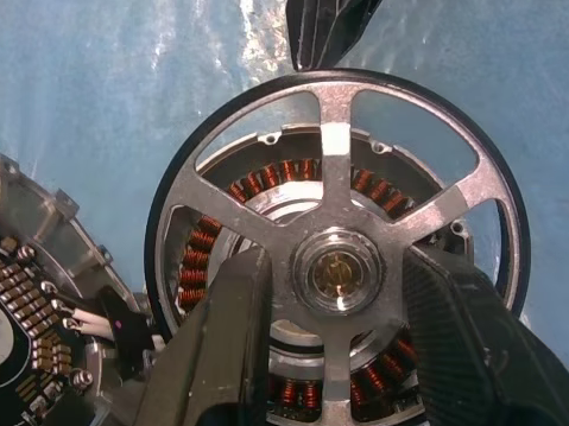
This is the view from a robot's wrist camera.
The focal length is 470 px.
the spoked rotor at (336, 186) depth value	4.2 inches
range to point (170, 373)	2.6 inches
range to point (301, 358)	4.7 inches
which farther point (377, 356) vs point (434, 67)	point (434, 67)
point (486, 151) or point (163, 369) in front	point (163, 369)
